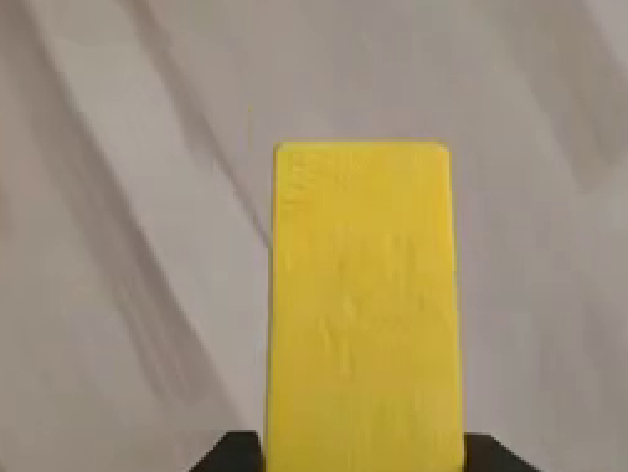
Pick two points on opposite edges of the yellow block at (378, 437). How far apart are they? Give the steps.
Physical size ~ 2.5 cm
Edge pixels: (266, 437), (462, 437)
Size in the image = 462 - 266 = 196 px
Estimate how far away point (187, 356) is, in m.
0.35
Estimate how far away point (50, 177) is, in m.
0.36
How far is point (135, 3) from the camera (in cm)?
37.3
